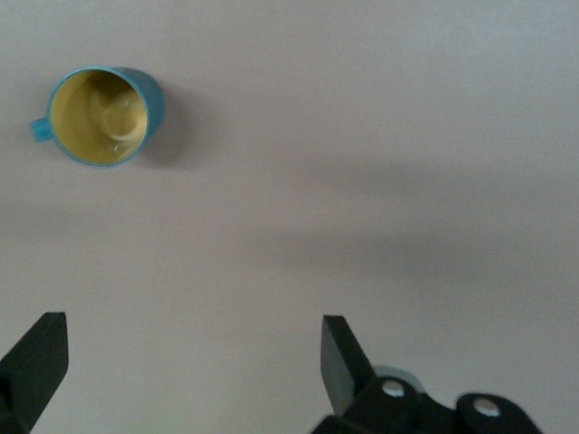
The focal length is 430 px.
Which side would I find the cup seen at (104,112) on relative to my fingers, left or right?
left
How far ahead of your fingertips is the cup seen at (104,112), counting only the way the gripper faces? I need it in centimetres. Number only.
29.2
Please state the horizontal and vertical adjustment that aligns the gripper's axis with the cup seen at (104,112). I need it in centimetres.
11.3 to the left, 8.3 up
